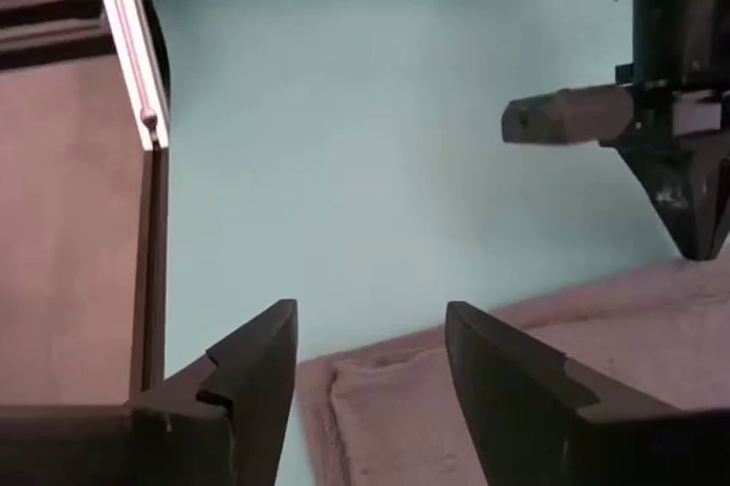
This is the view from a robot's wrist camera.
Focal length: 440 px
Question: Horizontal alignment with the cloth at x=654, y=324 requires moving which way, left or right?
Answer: right

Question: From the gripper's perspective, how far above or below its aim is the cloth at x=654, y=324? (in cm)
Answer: down by 6.8 centimeters

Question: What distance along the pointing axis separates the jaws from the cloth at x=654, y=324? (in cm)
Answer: roughly 11.0 centimeters

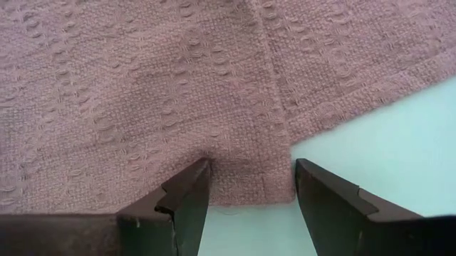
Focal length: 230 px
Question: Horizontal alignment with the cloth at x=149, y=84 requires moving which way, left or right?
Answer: left

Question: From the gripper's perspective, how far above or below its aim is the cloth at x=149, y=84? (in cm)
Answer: up by 3.6 centimeters

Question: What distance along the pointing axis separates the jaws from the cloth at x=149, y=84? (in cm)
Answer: roughly 2.1 centimeters

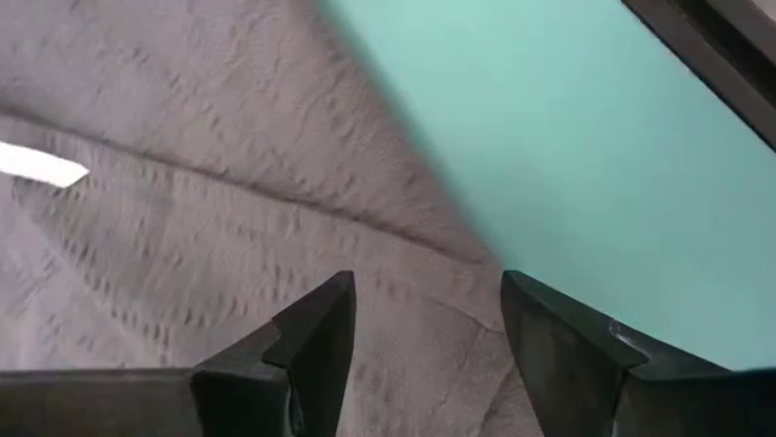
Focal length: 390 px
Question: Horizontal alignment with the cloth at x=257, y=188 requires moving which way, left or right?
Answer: left

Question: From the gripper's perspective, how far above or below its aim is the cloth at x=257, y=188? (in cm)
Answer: up by 1.5 centimeters

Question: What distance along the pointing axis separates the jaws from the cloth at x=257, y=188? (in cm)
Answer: roughly 5.3 centimeters

